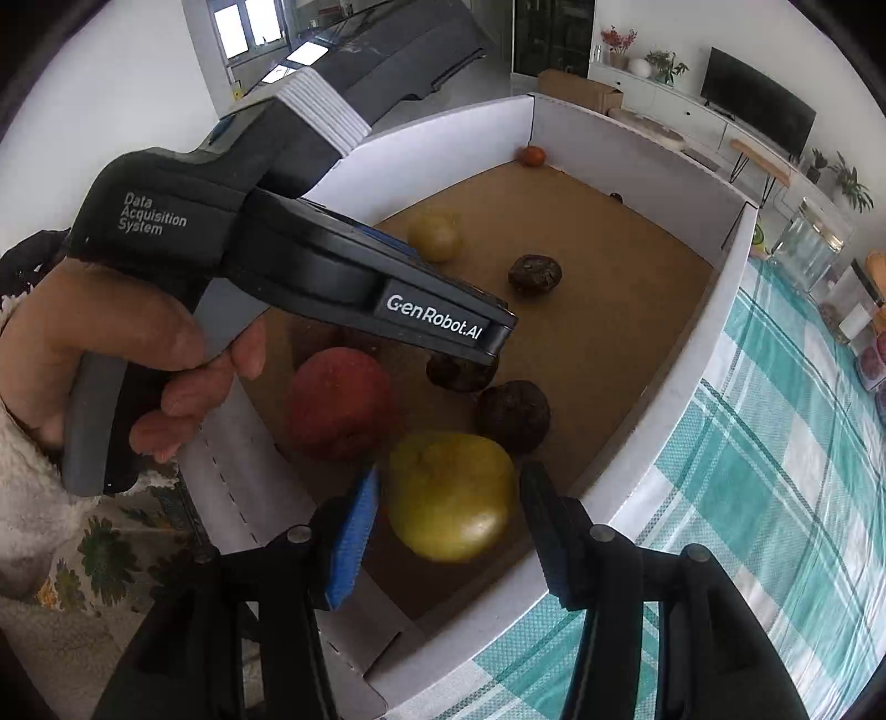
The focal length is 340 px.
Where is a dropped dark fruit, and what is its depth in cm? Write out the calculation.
Position in the image: (460, 374)
Endpoints: (426, 371), (494, 376)
Size in pixels = √((494 − 426)² + (376 − 371)²) = 68 px
True size ≈ 4.1 cm
Depth = focal length × true size / size in pixels = 340 × 4.1 / 68 = 20.5 cm
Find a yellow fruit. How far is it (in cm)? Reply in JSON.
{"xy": [452, 493], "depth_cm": 10.4}
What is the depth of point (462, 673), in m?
0.15
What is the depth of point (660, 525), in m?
0.18
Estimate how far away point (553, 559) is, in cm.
7.5
